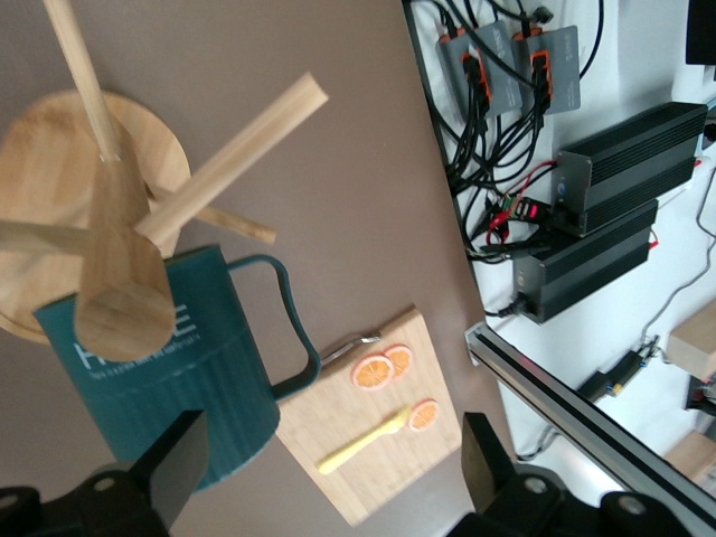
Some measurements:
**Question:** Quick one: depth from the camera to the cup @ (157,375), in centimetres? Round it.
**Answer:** approx. 17 centimetres

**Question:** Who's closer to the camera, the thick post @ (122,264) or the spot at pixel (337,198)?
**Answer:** the thick post @ (122,264)

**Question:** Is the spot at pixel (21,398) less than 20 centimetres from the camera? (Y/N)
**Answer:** N

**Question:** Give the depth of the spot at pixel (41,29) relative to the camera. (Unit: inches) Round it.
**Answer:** approx. 12 inches

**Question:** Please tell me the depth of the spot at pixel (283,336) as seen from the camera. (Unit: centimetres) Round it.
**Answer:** approx. 50 centimetres

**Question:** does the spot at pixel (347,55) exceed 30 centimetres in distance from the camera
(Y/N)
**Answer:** Y

